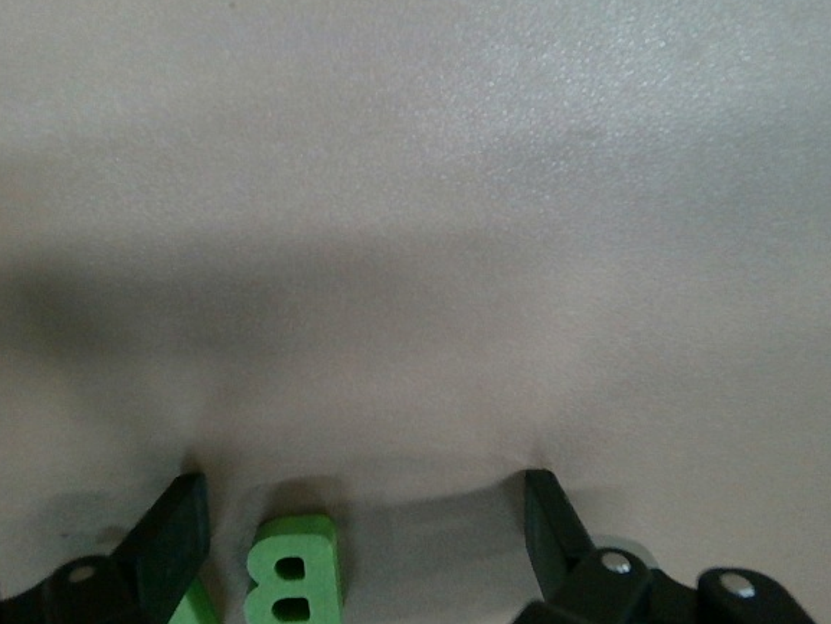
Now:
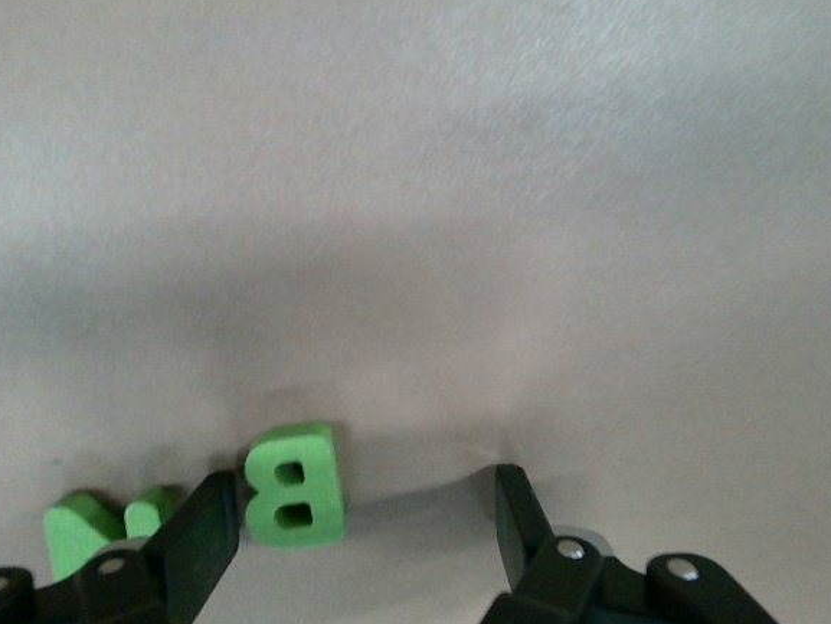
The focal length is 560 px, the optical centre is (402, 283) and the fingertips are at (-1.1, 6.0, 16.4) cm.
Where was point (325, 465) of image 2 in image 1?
[326, 562]
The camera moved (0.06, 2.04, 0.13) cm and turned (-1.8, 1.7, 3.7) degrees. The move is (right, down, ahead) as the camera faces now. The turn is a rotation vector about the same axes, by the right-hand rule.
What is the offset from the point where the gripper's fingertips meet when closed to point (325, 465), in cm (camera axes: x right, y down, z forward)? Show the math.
Same point in image 1: (326, 562)
Lens distortion: small
Corrected for the turn = (326, 562) rotated by (1.8, -1.7, -3.7) degrees = (328, 546)
Shift in y = 546 - 465 = 81 px
Pixels from centre = 546 - 283 = 263 px
Depth = (focal length * move down - pixels from centre * move ahead) / shift = (560 * 2.04 - 263 * 0.13) / 81 = (1142.4 - 34.19) / 81 = 1108.21 / 81 = 13.7 cm
Right of the camera = (x - centre x) * depth / focal length = (325 - 402) * 13.7 / 560 = -1.9 cm
Down from the camera = (y - centre y) * depth / focal length = (465 - 283) * 13.7 / 560 = 4.5 cm
From the fingertips = (right, down, depth) - fingertips = (-1.9, 4.5, 13.7) - (-1.1, 6.0, 16.4) = (-0.8, -1.5, -2.7) cm
Between the fingers? no
